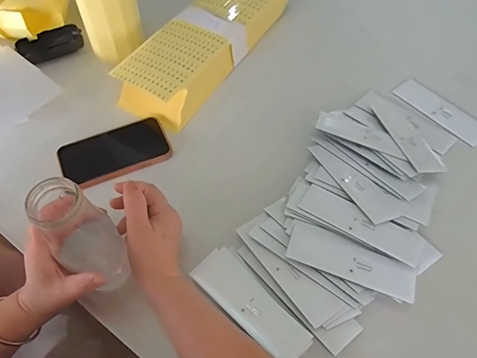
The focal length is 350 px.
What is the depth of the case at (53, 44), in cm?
60.4
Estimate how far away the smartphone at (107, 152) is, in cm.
48.9
